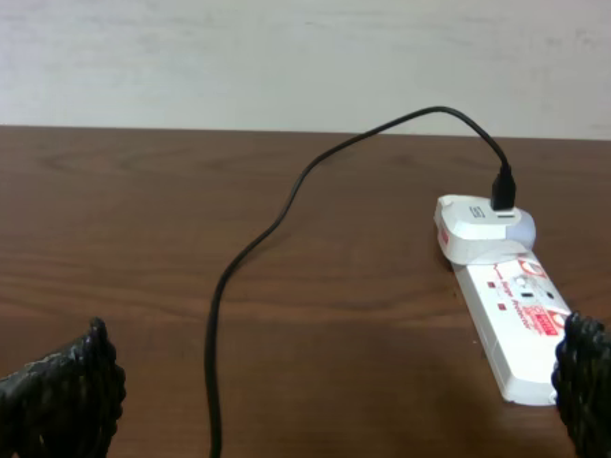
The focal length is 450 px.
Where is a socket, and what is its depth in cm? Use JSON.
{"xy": [520, 313], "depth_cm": 29.8}
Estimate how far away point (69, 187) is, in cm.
48.0
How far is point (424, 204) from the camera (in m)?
0.464
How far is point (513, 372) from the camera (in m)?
0.263
